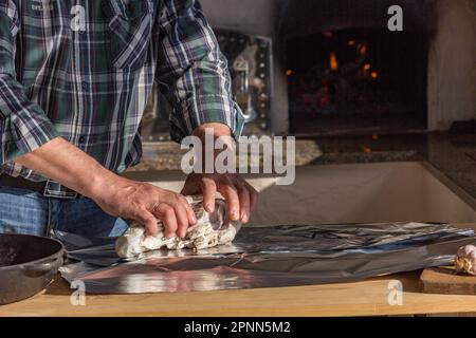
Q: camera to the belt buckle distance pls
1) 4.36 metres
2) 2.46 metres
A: 2) 2.46 metres
